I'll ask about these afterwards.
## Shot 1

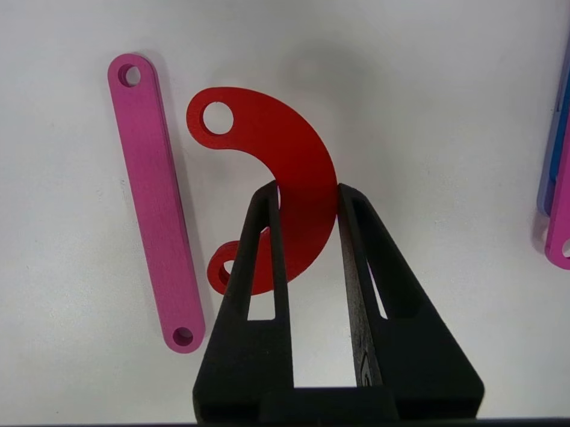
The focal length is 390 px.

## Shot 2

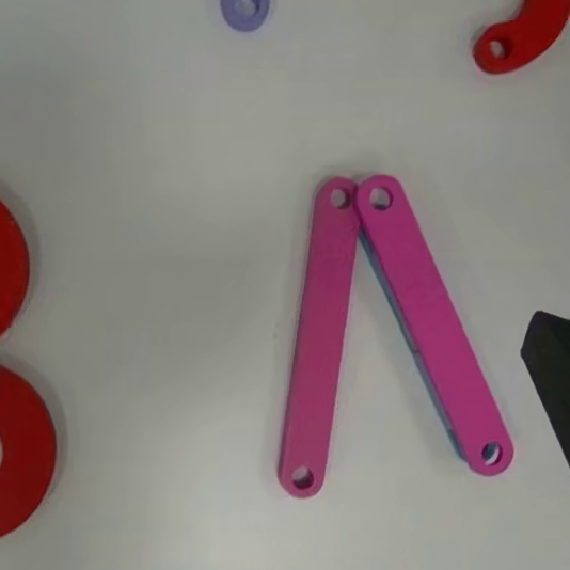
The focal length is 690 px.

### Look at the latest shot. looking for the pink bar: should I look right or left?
Right.

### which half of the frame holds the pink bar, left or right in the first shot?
Left.

